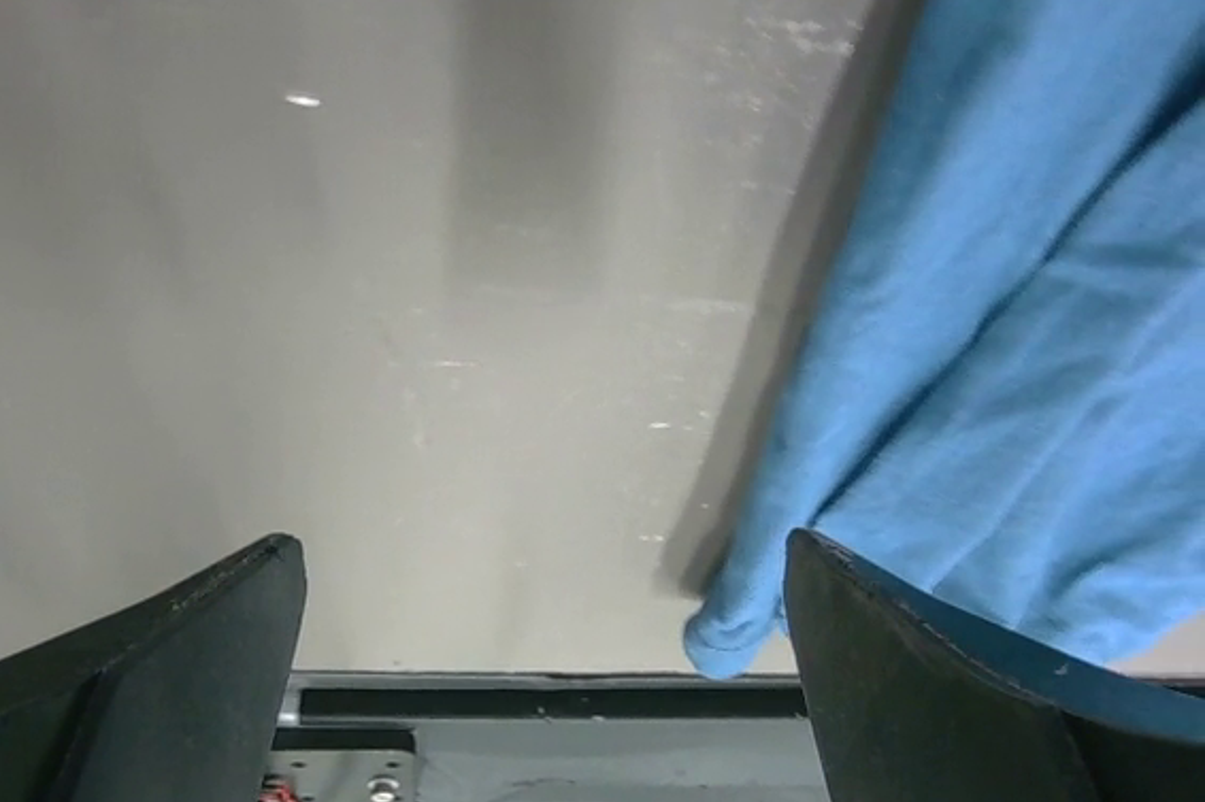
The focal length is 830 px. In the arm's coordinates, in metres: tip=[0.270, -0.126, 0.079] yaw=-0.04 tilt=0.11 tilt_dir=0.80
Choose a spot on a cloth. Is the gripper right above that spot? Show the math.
Cloth: at (988, 418)
Going straight down, the gripper lands at: (520, 326)
Error right in the image: about 0.112 m
Error up in the image: about -0.020 m
Image right, in the arm's axes = (cos(yaw), sin(yaw)) = (cos(-0.04), sin(-0.04)) = (0.999, -0.040)
Image up, in the arm's axes = (-sin(yaw), cos(yaw)) = (0.040, 0.999)
Move = error right * image right + error up * image up = 0.112 * (0.999, -0.040) + (-0.020) * (0.040, 0.999) = (0.111, -0.024) m
Goal = tip + move = (0.270, -0.126) + (0.111, -0.024) = (0.381, -0.150) m
Distance to move = sqrt(0.111^2 + (-0.024)^2) = 0.114 m
Lined up (within 0.02 m)? 0.114 >= 0.02, so no
